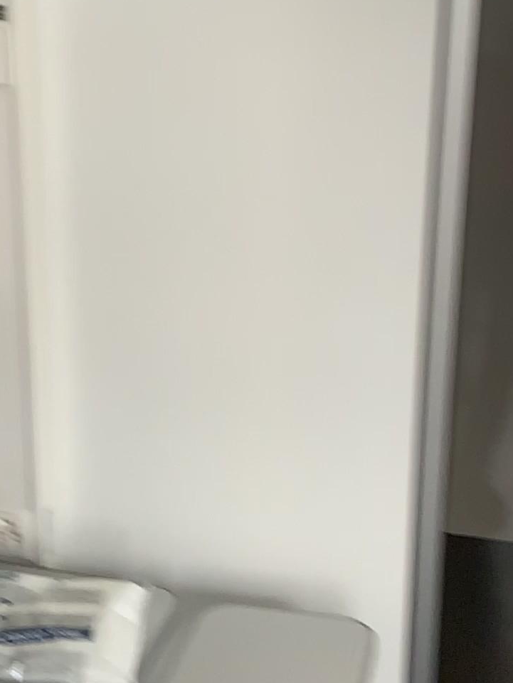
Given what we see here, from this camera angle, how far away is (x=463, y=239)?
1560 millimetres

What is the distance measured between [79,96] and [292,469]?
63 cm

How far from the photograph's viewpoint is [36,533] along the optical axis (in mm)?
1830

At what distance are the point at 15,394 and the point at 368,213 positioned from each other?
61cm

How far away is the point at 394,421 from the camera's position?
5.37ft

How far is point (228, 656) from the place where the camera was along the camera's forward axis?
1.53 metres

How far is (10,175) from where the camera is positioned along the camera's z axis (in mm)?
1609

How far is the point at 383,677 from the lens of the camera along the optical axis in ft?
5.72

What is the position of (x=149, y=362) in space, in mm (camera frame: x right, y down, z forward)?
(-162, 32, 1704)

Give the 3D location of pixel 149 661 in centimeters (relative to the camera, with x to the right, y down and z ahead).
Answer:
(-14, 42, 151)

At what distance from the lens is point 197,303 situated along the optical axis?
1.66 meters

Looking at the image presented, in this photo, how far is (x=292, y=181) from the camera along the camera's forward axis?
157 cm

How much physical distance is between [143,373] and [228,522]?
0.27 meters

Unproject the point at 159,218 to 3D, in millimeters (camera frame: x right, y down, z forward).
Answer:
(-140, -178, 1631)

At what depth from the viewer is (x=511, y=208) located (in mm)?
3075
